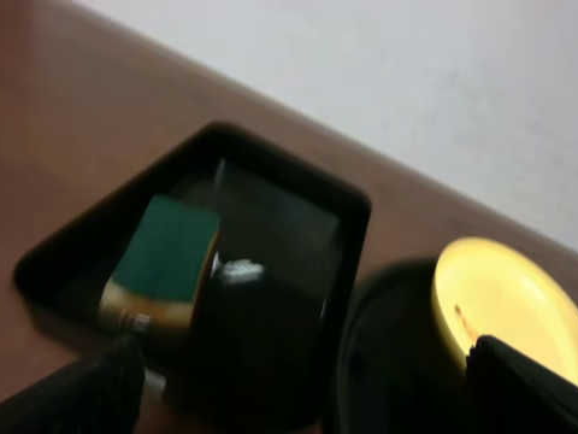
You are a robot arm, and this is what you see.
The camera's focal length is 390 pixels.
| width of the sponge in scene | 5.3 cm. |
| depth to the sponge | 25.3 cm. |
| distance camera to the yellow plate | 40.7 cm. |
